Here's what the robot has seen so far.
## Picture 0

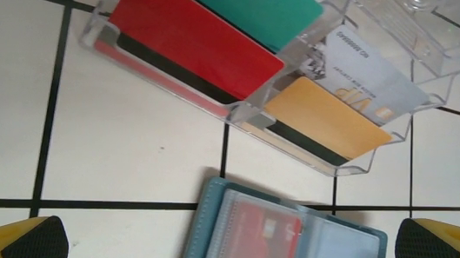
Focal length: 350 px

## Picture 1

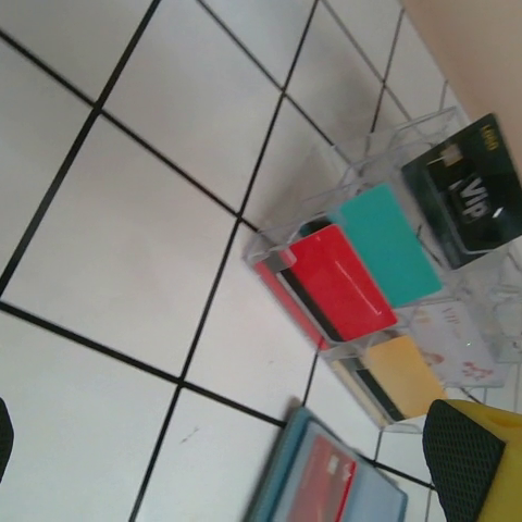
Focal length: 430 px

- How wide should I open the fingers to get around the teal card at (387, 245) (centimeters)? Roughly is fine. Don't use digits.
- three centimetres
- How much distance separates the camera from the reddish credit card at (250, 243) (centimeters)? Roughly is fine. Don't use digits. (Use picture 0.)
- twenty centimetres
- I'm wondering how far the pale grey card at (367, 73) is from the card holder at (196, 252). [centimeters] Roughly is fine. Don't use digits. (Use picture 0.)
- fourteen centimetres
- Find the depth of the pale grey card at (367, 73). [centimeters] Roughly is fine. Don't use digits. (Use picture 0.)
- twenty centimetres
